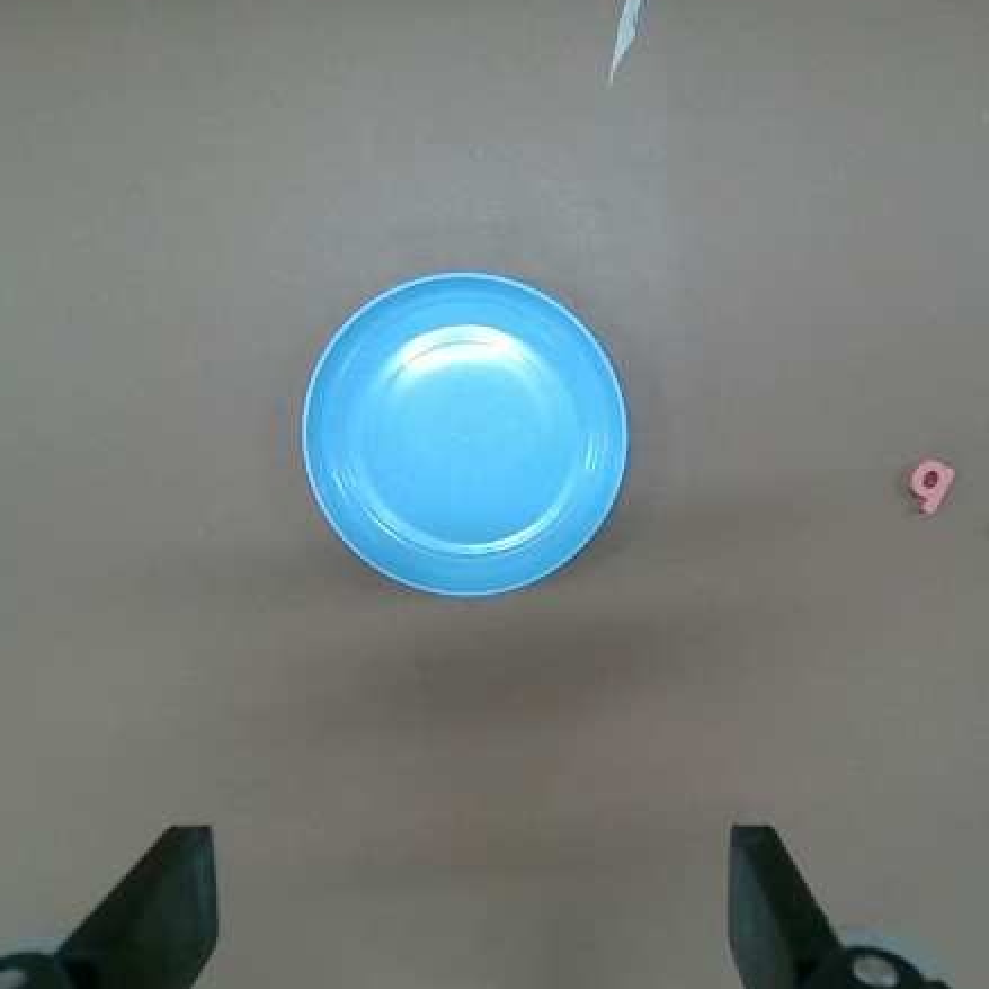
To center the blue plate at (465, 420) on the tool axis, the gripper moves 0.031 metres to the left and 0.087 metres up.
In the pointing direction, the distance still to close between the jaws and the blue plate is 0.393 metres.
